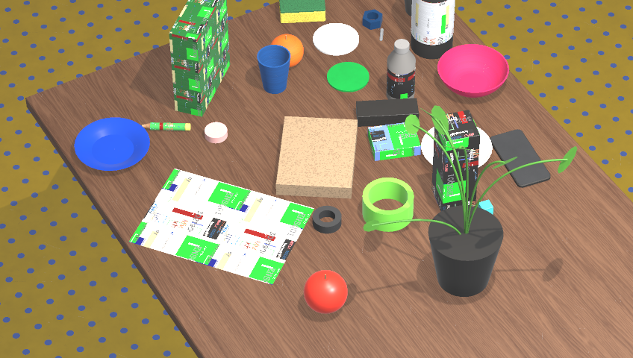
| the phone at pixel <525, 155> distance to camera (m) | 4.08 |
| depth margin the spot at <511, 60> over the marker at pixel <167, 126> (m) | 1.21 |
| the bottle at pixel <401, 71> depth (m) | 4.13 |
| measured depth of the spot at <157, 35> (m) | 5.43 |
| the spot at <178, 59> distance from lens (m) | 4.08 |
